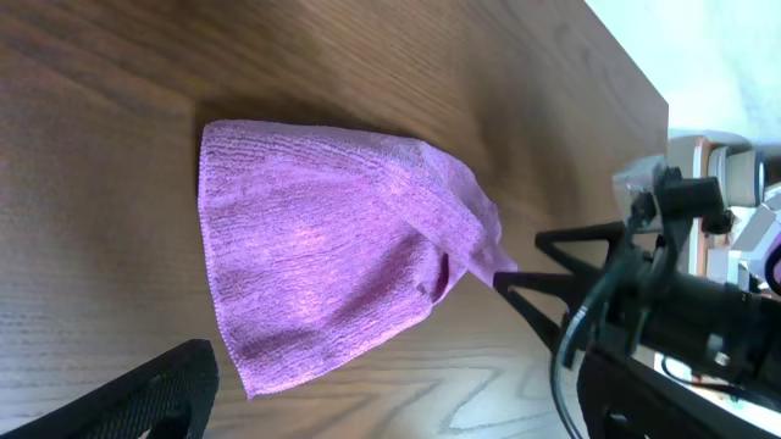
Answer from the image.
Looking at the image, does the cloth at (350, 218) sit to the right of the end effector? No.
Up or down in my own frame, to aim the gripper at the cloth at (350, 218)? down
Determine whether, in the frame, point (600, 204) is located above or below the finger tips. Above.
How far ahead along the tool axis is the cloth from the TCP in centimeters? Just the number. 19.4
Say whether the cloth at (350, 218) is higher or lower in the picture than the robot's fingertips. Higher.
